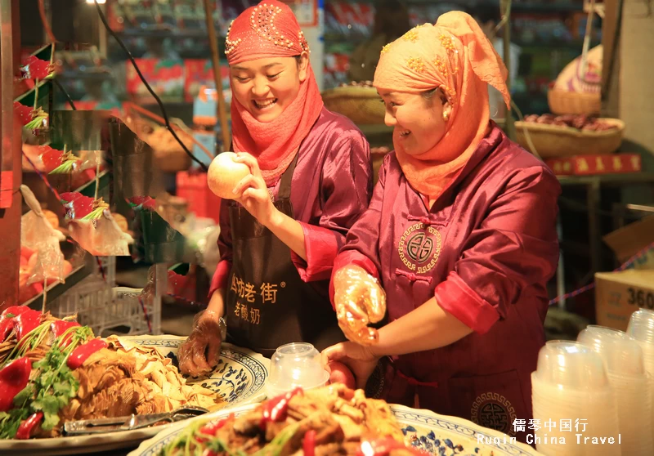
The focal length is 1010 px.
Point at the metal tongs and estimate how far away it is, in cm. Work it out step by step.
Location: (129, 422)
Endpoints: (64, 430), (208, 410)
Apparent span = √((208 - 64)² + (430 - 410)²) = 145 px
Physical span ≈ 22.4 cm
Distance = focal length × physical span / apparent span = 1010 × 22.4 / 145 = 156.0 cm
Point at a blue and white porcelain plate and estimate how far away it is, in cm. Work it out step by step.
Location: (228, 372)
Endpoints: (120, 337), (264, 388)
Apparent span = √((264 - 120)² + (388 - 337)²) = 153 px
Physical span ≈ 27.3 cm
Distance = focal length × physical span / apparent span = 1010 × 27.3 / 153 = 180.2 cm
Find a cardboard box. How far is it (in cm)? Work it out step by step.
Location: (595, 164)
Endpoints: (545, 163), (640, 163)
Apparent span = 640 - 545 = 95 px
Physical span ≈ 30.5 cm
Distance = focal length × physical span / apparent span = 1010 × 30.5 / 95 = 324.3 cm
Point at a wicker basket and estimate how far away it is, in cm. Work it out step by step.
Location: (569, 139)
Endpoints: (516, 138), (621, 140)
Apparent span = √((621 - 516)² + (140 - 138)²) = 105 px
Physical span ≈ 33.2 cm
Distance = focal length × physical span / apparent span = 1010 × 33.2 / 105 = 319.4 cm
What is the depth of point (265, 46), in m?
1.781
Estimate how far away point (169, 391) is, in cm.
170.9
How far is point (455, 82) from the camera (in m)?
1.607
